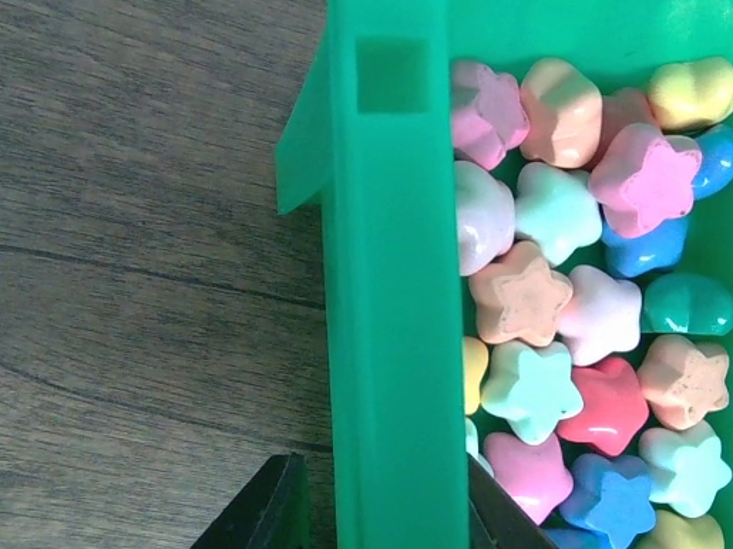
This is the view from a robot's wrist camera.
The TCP must translate sideways to align with the green plastic bin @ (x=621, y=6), by 2 inches to the right.
Pointing the TCP at the green plastic bin means moving it in the image up.
Along the camera's viewing axis, the green plastic bin is 4 inches out.
